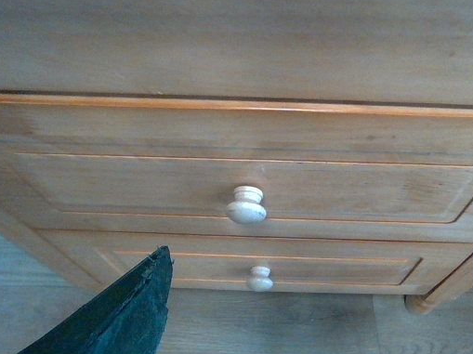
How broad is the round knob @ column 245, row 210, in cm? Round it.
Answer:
2
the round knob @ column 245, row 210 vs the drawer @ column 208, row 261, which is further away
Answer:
drawer
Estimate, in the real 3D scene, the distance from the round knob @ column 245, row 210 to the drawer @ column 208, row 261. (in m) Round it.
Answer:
0.15
